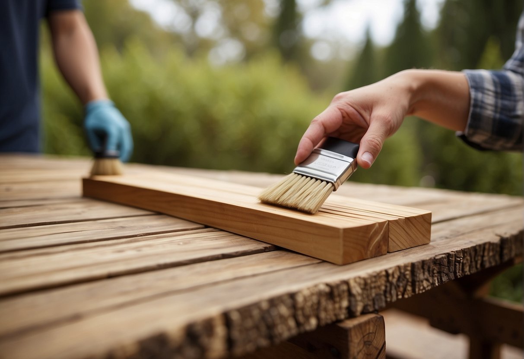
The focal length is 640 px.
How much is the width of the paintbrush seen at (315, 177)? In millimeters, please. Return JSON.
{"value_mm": 42}

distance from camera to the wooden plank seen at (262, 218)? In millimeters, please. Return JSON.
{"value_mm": 614}

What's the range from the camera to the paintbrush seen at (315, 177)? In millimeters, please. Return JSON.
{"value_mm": 635}

